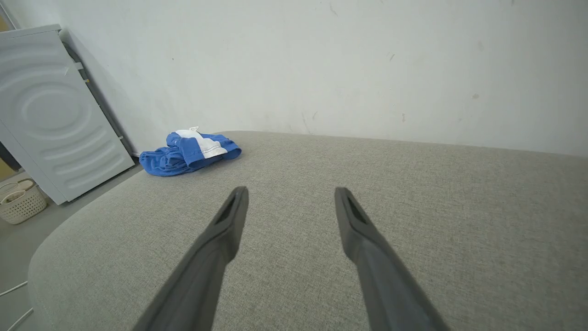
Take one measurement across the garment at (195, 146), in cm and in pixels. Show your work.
True span ≈ 19.3 cm
Endpoints: (141, 164), (226, 137)
Span in the image = √((226 - 141)² + (164 - 137)²) = 89 px
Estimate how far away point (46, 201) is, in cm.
142.4
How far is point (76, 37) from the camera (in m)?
1.205
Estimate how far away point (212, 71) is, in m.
0.762
